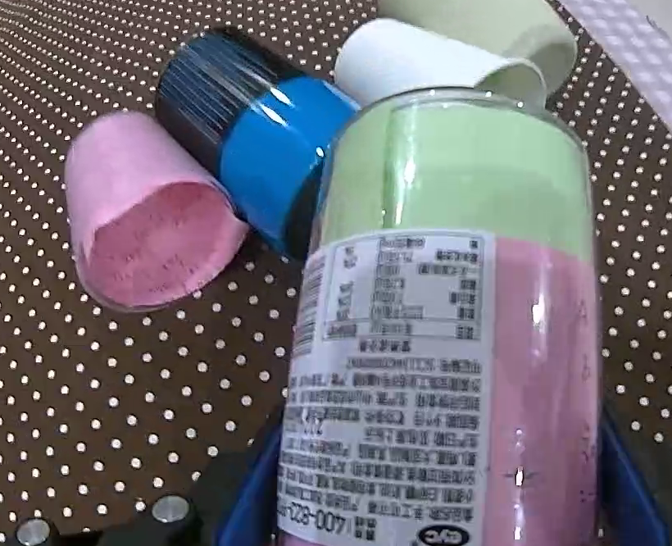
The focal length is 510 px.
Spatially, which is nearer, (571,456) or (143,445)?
(571,456)

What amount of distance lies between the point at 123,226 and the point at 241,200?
48 millimetres

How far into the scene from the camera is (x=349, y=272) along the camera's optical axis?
0.090 meters

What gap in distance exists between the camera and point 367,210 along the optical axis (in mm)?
93

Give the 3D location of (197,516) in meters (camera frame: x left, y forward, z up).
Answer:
(0.025, 0.076, -0.040)

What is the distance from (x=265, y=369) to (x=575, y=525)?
0.135 metres

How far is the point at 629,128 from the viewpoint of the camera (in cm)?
25.1

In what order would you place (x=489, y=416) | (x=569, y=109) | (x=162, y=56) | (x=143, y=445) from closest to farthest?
(x=489, y=416) < (x=143, y=445) < (x=569, y=109) < (x=162, y=56)

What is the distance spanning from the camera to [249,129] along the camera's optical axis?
0.172 m

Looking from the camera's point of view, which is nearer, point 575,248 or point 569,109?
point 575,248

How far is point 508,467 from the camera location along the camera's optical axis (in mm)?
69

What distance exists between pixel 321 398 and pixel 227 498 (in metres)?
0.025

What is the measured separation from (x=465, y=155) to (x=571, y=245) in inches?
1.02

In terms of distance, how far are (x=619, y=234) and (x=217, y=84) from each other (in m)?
0.191

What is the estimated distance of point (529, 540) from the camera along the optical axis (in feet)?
0.215

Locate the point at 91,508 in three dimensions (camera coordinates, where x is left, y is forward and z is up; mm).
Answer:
(96, 159, -85)

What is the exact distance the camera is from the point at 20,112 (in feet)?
0.940

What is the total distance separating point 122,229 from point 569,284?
158 mm

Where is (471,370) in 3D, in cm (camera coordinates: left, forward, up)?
(-2.1, 7.5, -1.5)

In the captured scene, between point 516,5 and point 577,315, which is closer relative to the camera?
point 577,315

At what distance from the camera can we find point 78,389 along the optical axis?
18.5cm

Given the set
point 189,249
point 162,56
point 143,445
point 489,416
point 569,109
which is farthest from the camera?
point 162,56

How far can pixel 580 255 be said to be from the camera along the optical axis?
87 mm
